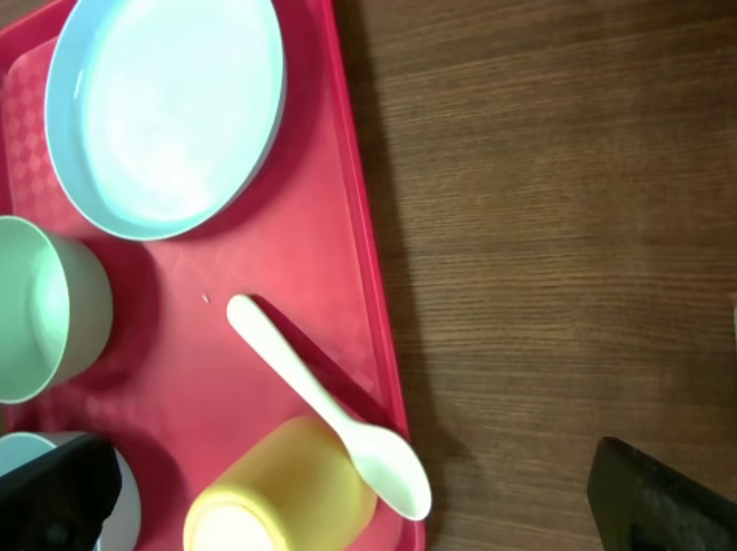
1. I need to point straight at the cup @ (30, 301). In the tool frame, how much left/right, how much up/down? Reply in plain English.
The in-plane displacement from the gripper axis to the cup @ (30, 301) amounts to 9.3 inches to the left and 3.9 inches down.
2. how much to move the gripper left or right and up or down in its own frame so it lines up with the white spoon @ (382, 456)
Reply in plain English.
Move the gripper 0.6 inches to the right and 4.5 inches down.
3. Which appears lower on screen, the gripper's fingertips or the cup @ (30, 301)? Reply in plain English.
The gripper's fingertips are lower in the camera image.
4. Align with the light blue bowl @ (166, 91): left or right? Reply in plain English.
Left!
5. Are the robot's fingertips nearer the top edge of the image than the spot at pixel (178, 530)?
Yes.
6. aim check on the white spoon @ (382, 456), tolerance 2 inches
no
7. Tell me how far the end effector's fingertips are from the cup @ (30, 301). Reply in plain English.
About 14.1 inches straight-line.
